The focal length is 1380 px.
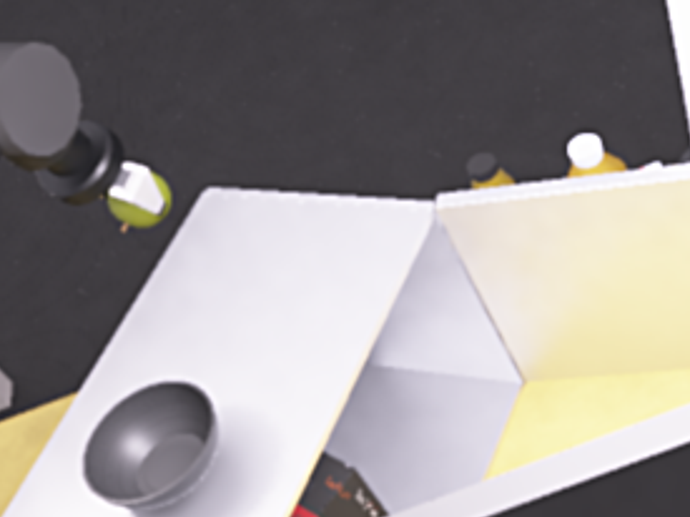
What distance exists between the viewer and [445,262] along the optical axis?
122.0 centimetres

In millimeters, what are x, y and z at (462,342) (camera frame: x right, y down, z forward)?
(112, 80, 1320)

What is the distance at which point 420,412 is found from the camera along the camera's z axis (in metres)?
1.363

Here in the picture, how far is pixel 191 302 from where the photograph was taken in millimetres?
1207

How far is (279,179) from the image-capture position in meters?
2.804

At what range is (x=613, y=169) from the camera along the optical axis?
1.315m

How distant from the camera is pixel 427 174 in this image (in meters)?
2.643

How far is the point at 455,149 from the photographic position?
2.659 m

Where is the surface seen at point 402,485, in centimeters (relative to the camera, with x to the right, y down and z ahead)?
(5.4, 21.4, 131.5)

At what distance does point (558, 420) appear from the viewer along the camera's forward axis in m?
1.300

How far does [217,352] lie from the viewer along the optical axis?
1.155 metres
